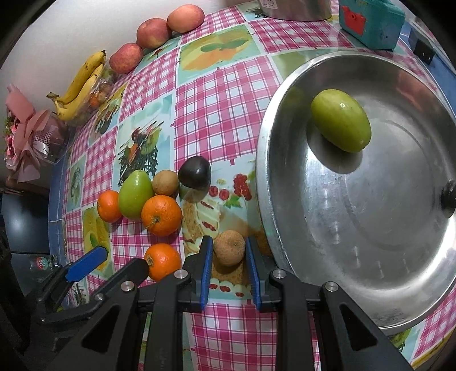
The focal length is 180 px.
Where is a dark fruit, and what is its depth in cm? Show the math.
Location: (193, 174)
Edge pixels: (191, 188), (199, 155)
Span in the image = √((199 − 191)² + (188 − 155)²) = 34 px
True span ≈ 2.8 cm
Depth = focal length × true span / span in the image = 180 × 2.8 / 34 = 14.8 cm
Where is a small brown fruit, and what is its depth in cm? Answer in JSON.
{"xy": [228, 244], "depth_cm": 12.3}
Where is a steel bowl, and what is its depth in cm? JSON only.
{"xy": [364, 221], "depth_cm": 10.3}
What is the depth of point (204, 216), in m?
0.15
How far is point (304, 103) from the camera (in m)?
0.12
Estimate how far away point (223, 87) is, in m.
0.17
